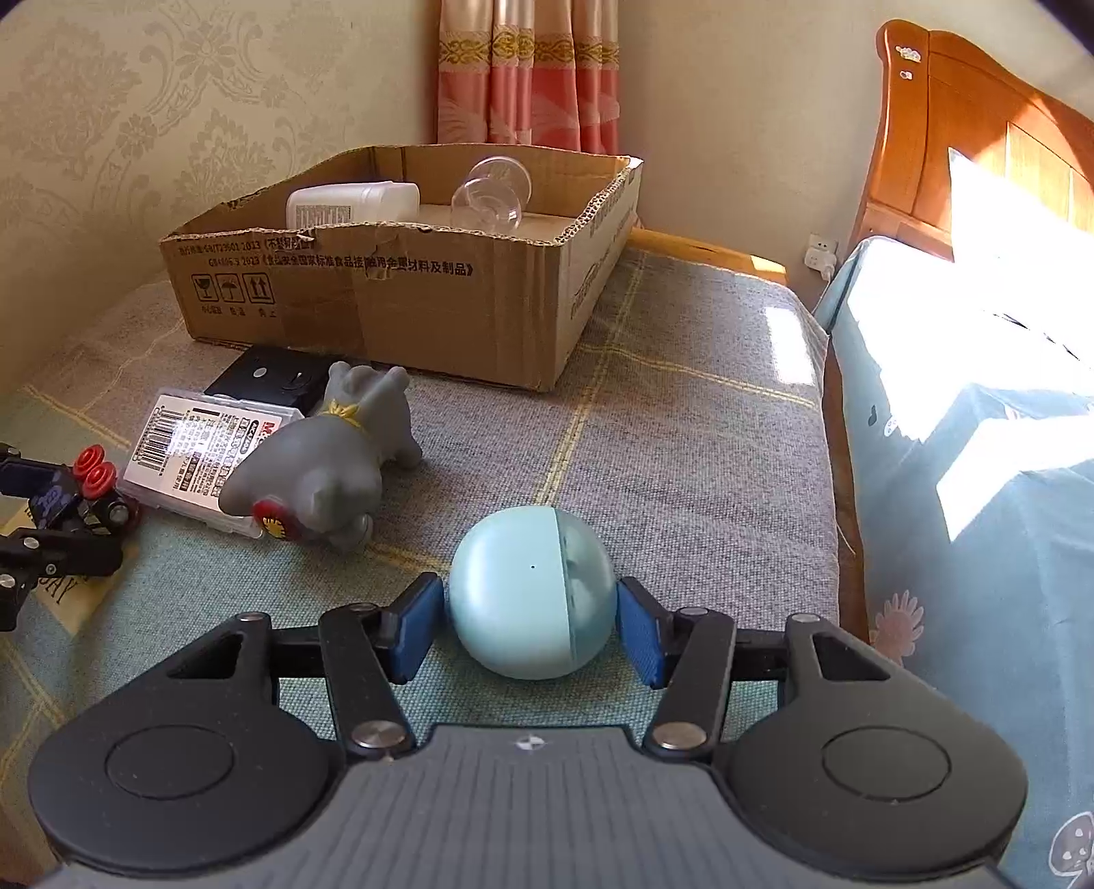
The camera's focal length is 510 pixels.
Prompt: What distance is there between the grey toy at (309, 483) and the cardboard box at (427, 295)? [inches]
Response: Approx. 4.2 inches

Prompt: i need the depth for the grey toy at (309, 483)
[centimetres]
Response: Approx. 14.4 centimetres

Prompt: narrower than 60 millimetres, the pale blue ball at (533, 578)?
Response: Yes

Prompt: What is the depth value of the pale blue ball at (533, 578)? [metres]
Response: Approx. 0.129 metres

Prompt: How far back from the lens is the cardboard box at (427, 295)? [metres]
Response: Approx. 0.212 metres

